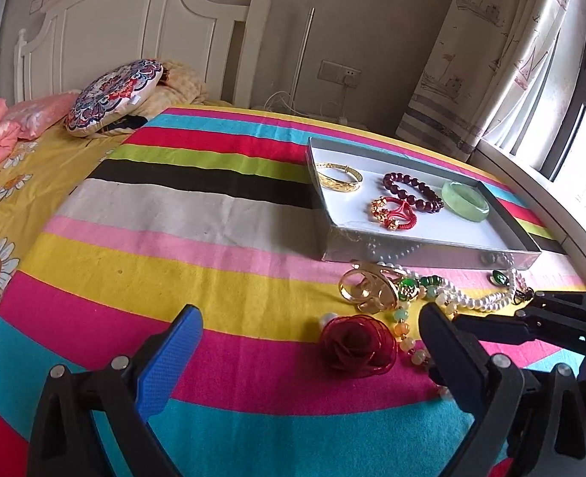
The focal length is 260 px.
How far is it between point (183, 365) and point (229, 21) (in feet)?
3.680

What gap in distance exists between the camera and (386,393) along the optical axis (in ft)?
0.407

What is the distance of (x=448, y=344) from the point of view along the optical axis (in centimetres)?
8.0

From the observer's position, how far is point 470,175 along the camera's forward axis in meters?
0.459

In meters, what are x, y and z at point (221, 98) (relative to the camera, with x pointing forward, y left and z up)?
(0.971, 0.313, 0.588)

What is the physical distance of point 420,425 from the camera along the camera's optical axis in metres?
0.108

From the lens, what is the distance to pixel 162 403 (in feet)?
0.230

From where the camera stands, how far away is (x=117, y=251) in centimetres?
16.1

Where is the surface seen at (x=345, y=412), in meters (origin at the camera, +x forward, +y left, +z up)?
(0.114, -0.026, -0.091)

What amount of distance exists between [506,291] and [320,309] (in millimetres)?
205

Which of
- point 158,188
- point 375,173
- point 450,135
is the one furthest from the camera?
point 450,135

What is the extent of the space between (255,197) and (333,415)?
0.188 m

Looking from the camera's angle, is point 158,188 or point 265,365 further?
point 158,188

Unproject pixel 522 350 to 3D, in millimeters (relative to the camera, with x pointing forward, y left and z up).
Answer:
(149, -199, -101)

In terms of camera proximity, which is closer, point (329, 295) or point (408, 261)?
point (329, 295)

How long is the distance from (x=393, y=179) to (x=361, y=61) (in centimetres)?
90.2

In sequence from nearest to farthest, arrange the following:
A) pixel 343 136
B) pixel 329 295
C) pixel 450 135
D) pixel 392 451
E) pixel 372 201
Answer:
pixel 392 451, pixel 329 295, pixel 372 201, pixel 343 136, pixel 450 135

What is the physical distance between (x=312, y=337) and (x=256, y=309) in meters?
0.037

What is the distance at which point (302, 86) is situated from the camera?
978 mm

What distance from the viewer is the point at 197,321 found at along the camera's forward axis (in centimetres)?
10.9

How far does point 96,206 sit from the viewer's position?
18.8 cm

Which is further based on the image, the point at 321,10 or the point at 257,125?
the point at 321,10

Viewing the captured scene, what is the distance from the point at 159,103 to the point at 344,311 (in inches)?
33.25
